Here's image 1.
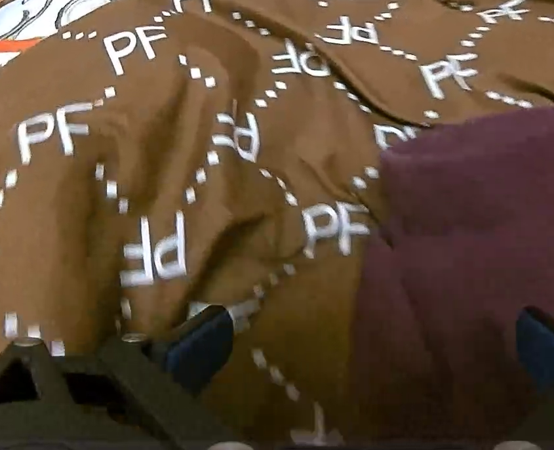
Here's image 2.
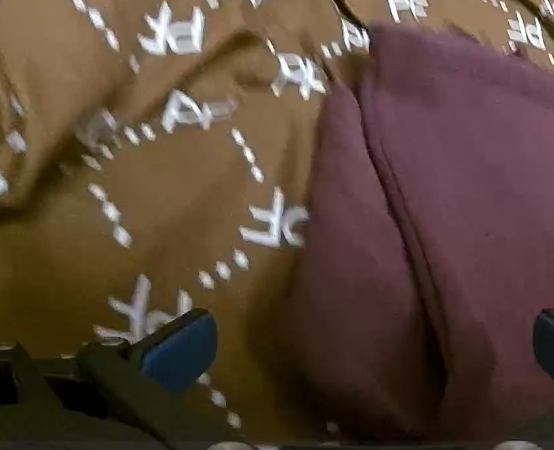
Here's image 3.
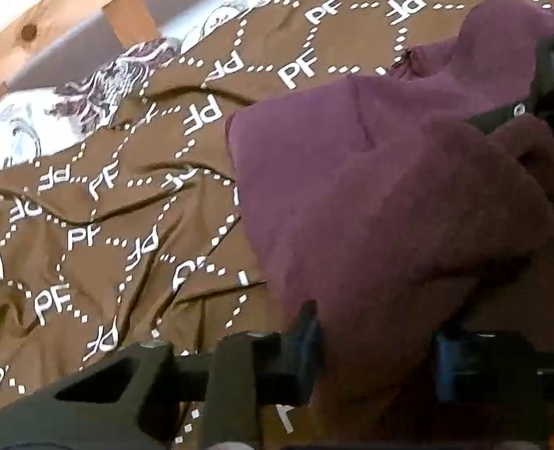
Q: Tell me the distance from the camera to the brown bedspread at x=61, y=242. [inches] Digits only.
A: 14.6
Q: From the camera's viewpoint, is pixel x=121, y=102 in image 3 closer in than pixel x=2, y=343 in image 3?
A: No
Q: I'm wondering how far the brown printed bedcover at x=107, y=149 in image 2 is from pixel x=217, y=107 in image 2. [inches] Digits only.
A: 2.5
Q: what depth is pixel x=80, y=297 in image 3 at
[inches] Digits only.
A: 12.9
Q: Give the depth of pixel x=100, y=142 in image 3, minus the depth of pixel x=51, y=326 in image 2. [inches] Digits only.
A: 11.6
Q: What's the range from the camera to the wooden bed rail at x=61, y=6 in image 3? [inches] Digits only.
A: 18.7
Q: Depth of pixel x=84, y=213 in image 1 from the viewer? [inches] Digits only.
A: 6.8
